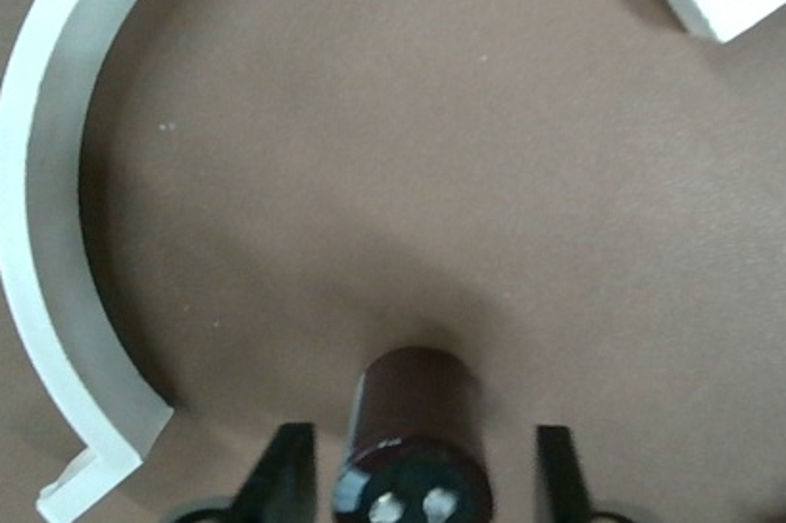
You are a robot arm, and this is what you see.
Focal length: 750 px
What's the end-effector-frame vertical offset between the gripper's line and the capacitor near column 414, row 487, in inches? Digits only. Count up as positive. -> 0.6
